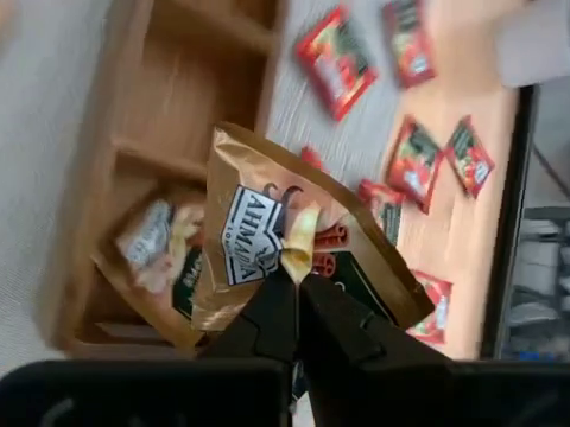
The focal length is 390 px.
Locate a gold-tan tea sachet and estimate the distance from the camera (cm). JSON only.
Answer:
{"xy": [272, 231], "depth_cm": 10.4}

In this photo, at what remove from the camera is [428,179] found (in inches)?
14.90

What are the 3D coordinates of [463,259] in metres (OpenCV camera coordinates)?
(0.196, 0.051, 0.437)

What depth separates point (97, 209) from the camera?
17.9 cm

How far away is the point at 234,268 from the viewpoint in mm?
106

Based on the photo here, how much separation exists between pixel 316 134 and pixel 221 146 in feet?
0.621

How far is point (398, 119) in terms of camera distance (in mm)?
361

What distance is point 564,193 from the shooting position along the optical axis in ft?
9.364

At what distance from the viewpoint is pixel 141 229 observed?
0.593ft

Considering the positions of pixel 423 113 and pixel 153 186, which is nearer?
pixel 153 186

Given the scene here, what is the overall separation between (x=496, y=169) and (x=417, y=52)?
0.208 m

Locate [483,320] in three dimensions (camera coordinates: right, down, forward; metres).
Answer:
(0.233, 0.127, 0.467)

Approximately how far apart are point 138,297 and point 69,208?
5.9cm

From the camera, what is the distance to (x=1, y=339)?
0.163 meters

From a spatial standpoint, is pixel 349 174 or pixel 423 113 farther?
pixel 423 113

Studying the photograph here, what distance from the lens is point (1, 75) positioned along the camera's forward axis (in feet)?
0.536

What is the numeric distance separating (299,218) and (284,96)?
0.611 feet

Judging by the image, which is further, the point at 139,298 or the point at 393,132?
the point at 393,132
